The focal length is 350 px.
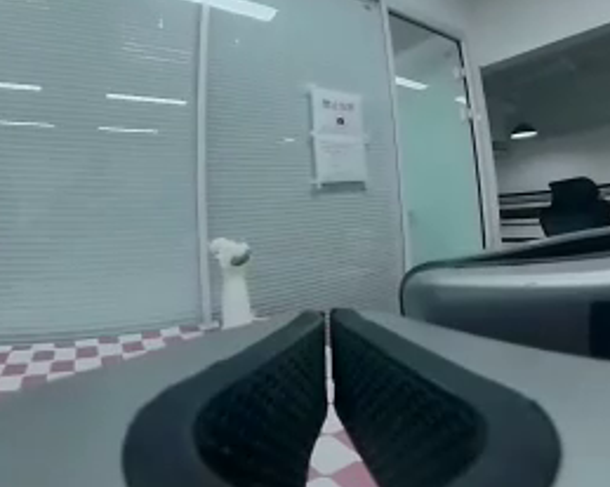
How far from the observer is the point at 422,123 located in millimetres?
2033

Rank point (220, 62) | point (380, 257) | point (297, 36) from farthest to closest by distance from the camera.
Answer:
1. point (380, 257)
2. point (297, 36)
3. point (220, 62)

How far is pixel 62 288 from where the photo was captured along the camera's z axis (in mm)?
1072

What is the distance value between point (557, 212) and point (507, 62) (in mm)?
1229

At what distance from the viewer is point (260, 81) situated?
137.9cm

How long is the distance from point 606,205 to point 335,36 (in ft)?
6.288

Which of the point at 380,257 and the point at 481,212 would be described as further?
the point at 481,212

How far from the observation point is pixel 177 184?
1250mm

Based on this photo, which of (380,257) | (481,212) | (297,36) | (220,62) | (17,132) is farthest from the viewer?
(481,212)

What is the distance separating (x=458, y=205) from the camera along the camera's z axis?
226.6 centimetres

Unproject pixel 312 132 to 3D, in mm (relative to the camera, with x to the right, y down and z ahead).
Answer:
(31, -495, 1545)

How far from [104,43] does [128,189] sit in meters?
0.540

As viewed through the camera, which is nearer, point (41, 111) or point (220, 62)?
point (41, 111)

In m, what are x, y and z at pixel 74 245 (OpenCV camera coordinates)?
(-0.750, 0.045, 1.080)

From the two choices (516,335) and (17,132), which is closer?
(516,335)

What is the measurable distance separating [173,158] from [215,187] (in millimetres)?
192

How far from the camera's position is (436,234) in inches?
84.08

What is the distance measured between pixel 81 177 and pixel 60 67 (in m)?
0.392

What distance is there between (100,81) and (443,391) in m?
1.355

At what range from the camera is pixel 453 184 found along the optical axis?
223.1 centimetres

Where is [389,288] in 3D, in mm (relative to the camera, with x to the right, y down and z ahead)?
(437, 242, 1883)

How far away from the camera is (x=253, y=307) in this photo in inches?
57.20

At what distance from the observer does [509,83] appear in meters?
4.118
